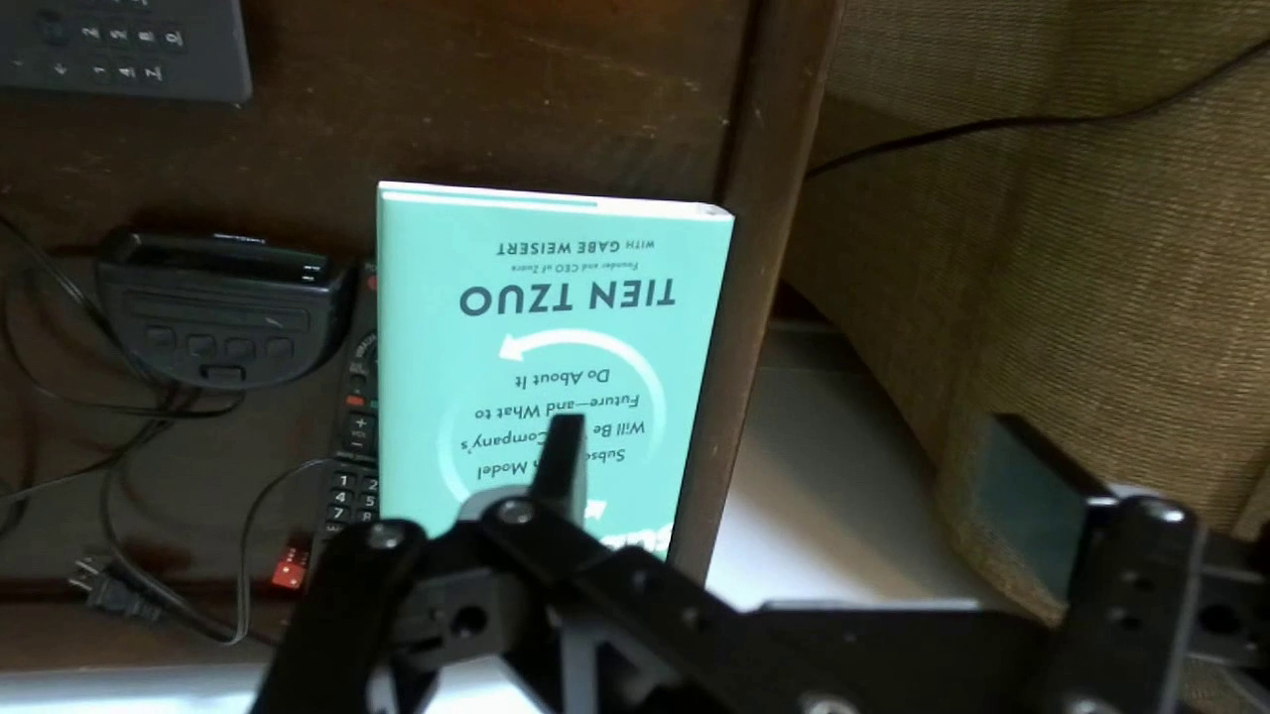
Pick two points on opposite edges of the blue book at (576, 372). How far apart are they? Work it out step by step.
Real span: about 15.6 cm
Endpoints: (378, 358), (700, 381)
Apparent span = sqrt((700 - 378)^2 + (381 - 358)^2) = 323 px
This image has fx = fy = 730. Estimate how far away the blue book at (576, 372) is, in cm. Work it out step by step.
Distance from the camera = focal length * real span / apparent span = 730 * 15.6 / 323 = 35.3 cm
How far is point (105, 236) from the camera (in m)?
0.316
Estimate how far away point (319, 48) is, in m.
0.307
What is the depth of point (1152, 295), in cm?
40.9
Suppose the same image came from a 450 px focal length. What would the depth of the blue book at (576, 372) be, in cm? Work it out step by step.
Distance from the camera = focal length * real span / apparent span = 450 * 15.6 / 323 = 21.7 cm
